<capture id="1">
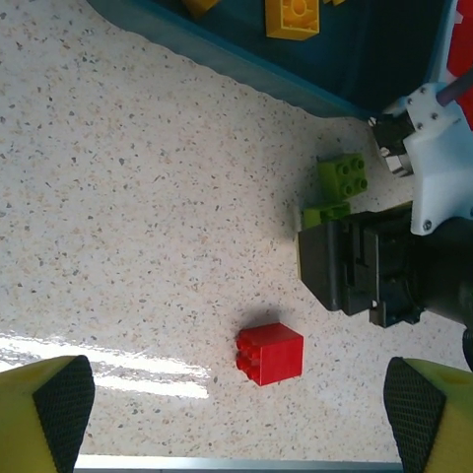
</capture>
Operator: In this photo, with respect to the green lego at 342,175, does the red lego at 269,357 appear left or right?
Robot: Left.
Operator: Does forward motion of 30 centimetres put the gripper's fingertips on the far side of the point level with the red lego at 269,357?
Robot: Yes.
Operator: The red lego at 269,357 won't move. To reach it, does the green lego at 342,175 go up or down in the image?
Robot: Down.
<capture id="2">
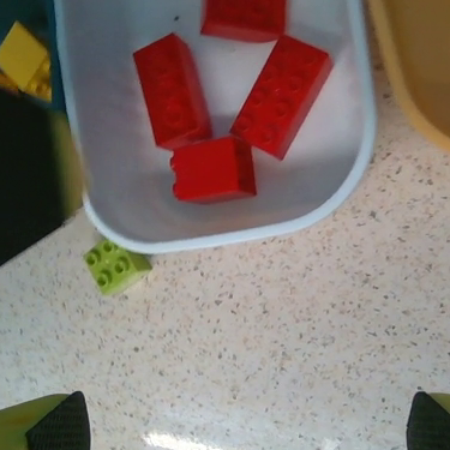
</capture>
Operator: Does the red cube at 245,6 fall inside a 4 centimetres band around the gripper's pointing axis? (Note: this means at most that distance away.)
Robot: No.
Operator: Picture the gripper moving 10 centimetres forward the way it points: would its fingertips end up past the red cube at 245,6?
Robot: No.
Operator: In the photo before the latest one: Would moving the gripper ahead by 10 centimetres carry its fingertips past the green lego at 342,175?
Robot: No.
